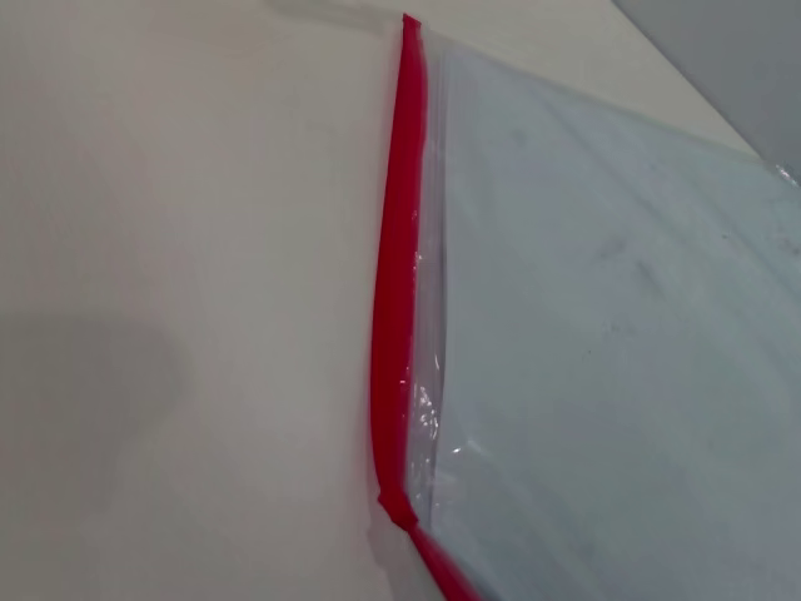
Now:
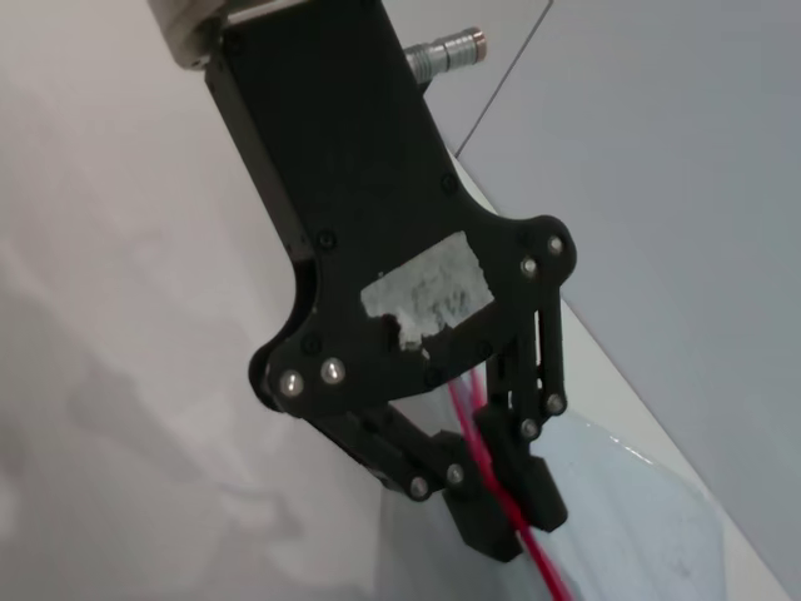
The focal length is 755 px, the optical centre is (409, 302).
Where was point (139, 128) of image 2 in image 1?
out of view
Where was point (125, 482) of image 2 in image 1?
[131, 180]
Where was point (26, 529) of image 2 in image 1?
[14, 222]
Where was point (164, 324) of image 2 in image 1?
[158, 21]
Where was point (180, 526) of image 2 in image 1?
[203, 227]
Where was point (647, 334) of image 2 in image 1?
[736, 41]
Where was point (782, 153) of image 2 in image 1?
out of view
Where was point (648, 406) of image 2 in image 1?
[738, 131]
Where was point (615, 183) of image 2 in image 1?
out of view
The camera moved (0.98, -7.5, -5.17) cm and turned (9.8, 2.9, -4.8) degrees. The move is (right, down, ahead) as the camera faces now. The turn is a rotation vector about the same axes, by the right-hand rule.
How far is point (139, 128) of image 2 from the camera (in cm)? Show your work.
Same point in image 1: out of view, so can't triangulate
Depth ≈ 43.7 cm
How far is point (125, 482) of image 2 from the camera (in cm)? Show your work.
Same point in image 1: (131, 180)
Lens distortion: small
Corrected for the turn = (131, 180) rotated by (-9.8, -2.9, 4.8) degrees = (97, 285)
Parallax in y = 285 - 482 = -197 px
Pixels from centre = 285 - 302 = -17 px
Depth = (focal length × move down - pixels from centre × move ahead) / parallax = (755 × (-7.5) - (-17) × (-5.17)) / (-197) = (-5662.5 - 87.89) / (-197) = -5750.39 / (-197) = 29.2 cm
